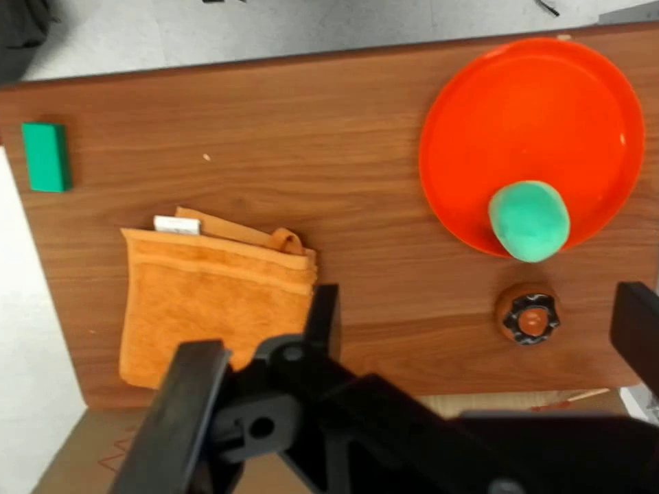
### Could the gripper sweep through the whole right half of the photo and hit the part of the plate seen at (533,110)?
yes

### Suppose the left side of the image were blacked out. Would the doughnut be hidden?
no

